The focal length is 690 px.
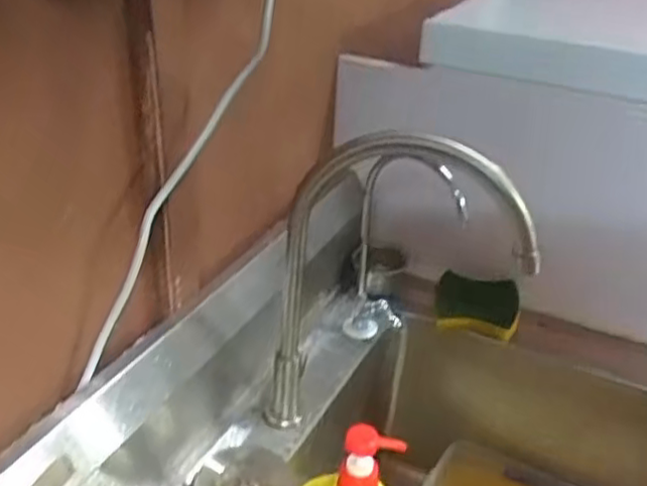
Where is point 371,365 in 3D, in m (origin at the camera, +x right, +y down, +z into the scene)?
(0.061, 0.157, 0.878)

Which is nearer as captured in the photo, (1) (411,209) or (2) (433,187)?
(2) (433,187)

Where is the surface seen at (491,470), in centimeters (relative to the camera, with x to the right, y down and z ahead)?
(21.9, 29.6, 89.3)

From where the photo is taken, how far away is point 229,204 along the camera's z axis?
3.369 feet

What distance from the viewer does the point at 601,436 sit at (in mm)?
824

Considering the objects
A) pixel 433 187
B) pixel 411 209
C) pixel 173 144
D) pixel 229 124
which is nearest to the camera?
pixel 173 144

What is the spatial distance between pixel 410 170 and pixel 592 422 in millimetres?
382

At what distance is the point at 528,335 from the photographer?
82.7cm

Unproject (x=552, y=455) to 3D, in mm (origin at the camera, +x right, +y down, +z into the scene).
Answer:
(287, 266, 859)

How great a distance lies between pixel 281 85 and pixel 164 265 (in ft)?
1.165

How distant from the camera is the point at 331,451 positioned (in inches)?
36.63

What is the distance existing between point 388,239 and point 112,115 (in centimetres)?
45.9

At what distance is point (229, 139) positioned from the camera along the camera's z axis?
3.079 ft

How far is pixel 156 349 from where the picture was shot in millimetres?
582

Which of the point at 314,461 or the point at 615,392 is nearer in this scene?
the point at 615,392

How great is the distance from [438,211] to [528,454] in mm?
341

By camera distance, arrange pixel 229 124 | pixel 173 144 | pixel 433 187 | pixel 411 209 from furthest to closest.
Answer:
1. pixel 229 124
2. pixel 411 209
3. pixel 433 187
4. pixel 173 144

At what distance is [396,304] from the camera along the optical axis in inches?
34.43

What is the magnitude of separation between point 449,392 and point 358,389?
11.9 centimetres

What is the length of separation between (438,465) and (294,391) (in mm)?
298

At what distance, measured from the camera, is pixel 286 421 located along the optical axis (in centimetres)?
69.4

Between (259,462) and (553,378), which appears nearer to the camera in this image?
(259,462)

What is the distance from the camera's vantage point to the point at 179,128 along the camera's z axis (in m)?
0.579
